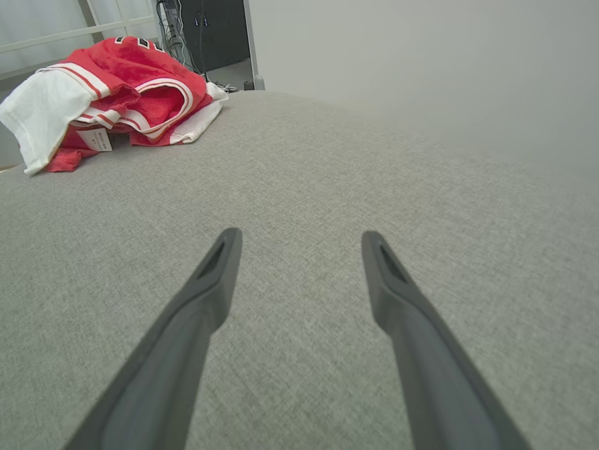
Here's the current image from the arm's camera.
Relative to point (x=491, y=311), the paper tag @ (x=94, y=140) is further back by 169 millimetres.
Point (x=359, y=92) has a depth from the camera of 726 millimetres.
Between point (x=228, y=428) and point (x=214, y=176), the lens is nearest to point (x=228, y=428).
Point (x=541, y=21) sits 415 millimetres from the camera.
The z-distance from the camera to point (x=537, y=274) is 169 millimetres.
